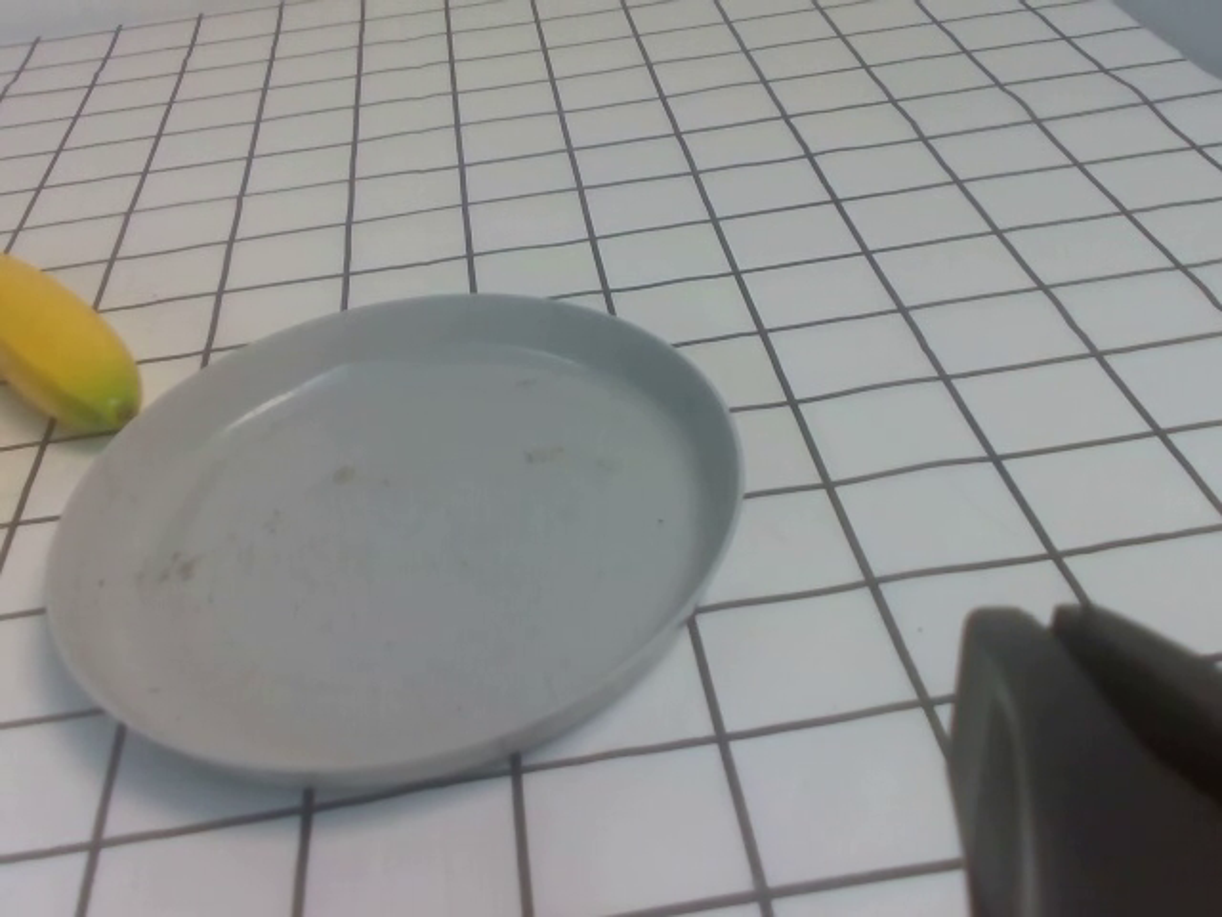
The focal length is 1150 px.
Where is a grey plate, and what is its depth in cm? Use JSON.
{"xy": [413, 530], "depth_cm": 34.0}
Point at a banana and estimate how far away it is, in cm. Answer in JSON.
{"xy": [65, 362], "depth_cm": 37.6}
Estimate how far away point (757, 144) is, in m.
0.512
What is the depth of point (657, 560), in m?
0.320
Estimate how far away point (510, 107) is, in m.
0.565
